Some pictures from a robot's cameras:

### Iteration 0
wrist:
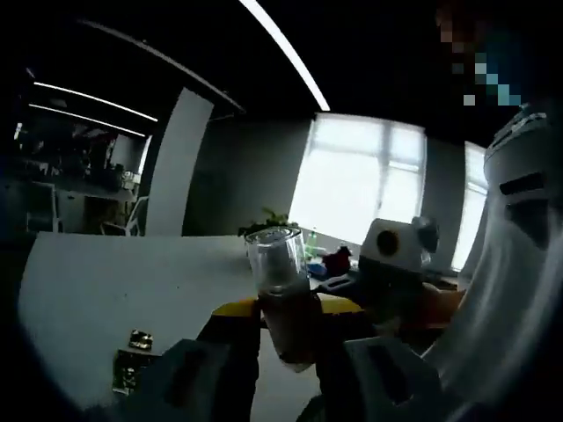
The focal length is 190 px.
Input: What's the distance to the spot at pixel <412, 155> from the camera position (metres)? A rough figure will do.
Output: I'd say 2.0m.
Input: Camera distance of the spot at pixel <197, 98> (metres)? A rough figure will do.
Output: I'd say 2.4m.
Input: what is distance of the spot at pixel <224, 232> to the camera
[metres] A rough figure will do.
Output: Its depth is about 3.2m.
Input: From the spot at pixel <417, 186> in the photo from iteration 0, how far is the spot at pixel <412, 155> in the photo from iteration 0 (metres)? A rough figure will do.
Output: Around 0.4m.
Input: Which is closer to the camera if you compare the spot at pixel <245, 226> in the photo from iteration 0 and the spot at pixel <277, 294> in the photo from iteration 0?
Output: The spot at pixel <277, 294> in the photo from iteration 0, by the look of it.

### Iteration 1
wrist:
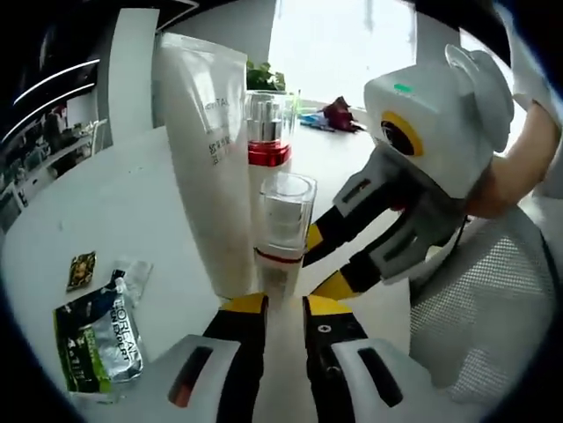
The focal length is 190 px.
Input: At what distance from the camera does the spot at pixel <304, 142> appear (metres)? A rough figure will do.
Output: Somewhere near 0.6m.

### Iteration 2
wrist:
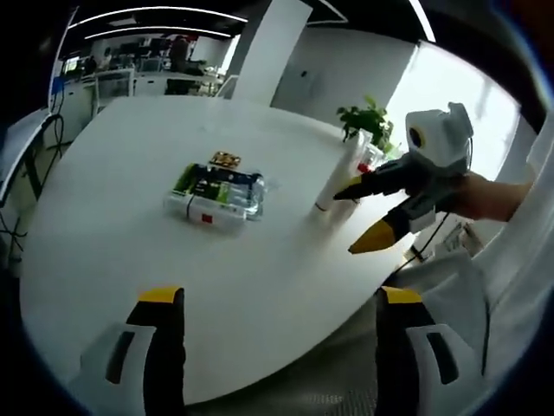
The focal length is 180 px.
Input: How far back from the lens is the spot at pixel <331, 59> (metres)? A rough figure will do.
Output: Maybe 2.3m.
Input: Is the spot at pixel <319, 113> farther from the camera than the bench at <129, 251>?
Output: Yes.
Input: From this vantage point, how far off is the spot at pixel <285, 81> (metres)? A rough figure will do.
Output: The depth is 3.1m.

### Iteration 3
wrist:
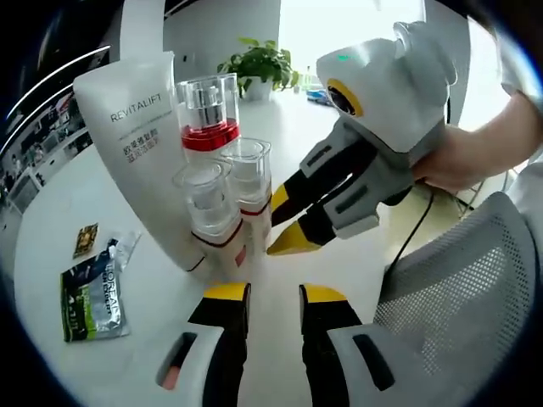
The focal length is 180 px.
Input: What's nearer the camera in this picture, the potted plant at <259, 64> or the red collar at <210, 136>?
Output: The red collar is in front.

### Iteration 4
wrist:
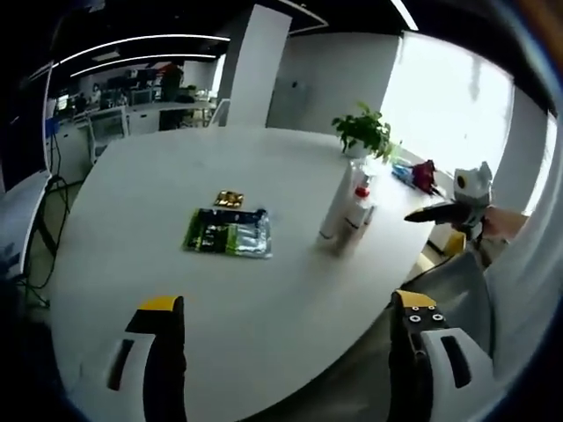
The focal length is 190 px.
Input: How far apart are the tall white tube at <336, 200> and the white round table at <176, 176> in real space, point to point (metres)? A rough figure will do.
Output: Somewhere around 0.4m.
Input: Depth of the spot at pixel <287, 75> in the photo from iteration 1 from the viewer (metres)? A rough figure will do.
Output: Roughly 1.9m.
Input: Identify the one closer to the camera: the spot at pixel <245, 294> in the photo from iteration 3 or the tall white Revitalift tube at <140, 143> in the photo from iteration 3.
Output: The closer one is the tall white Revitalift tube at <140, 143> in the photo from iteration 3.
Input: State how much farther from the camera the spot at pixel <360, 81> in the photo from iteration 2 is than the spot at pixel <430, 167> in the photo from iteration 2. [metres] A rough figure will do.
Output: The spot at pixel <360, 81> in the photo from iteration 2 is 2.0m farther back.
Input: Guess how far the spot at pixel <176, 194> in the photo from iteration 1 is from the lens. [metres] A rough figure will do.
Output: Looks like 0.3m.
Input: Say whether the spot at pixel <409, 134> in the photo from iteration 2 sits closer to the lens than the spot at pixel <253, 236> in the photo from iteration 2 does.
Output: Yes.
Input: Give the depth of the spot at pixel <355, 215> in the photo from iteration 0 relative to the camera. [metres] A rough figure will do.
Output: 2.4m or so.
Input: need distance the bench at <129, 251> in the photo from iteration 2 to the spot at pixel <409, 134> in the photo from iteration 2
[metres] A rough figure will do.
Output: 0.4m or so.
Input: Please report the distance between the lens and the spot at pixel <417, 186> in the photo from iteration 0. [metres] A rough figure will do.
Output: Looks like 2.0m.
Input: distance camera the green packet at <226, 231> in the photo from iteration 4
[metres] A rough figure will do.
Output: Roughly 0.3m.
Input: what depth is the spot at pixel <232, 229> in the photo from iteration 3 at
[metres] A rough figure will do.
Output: I'd say 0.1m.
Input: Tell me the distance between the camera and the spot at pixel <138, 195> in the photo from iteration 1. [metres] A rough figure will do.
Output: Estimated at 0.3m.
